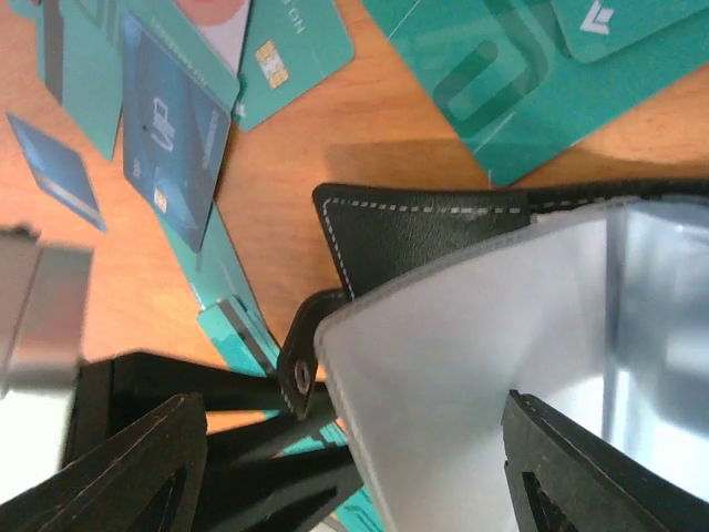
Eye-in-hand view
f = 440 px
[INFO] point [275, 180] vs point [33, 187] nearer: point [275, 180]
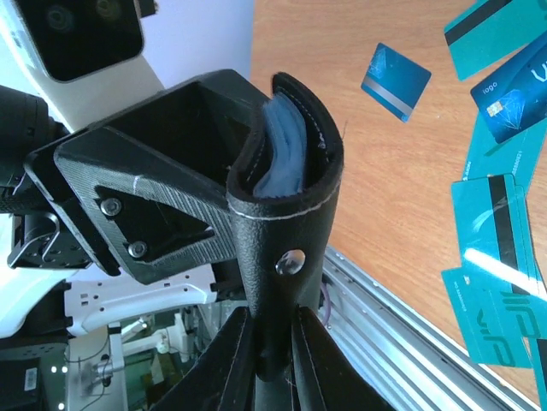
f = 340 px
[INFO] point [478, 29] vs point [434, 281] nearer: point [478, 29]
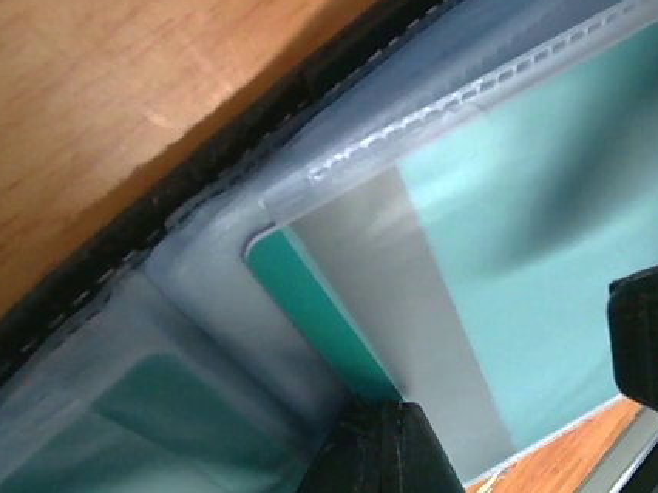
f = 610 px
[INFO] point [601, 431] vs point [315, 411] nearer: point [315, 411]
